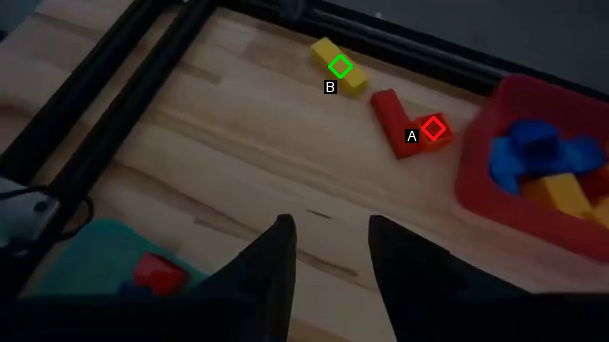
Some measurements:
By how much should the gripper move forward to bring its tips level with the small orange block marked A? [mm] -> 216 mm
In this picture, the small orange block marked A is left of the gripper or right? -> Right
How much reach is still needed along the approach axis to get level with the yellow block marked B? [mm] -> 264 mm
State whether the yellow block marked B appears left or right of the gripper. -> Right
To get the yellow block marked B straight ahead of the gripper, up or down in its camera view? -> Up
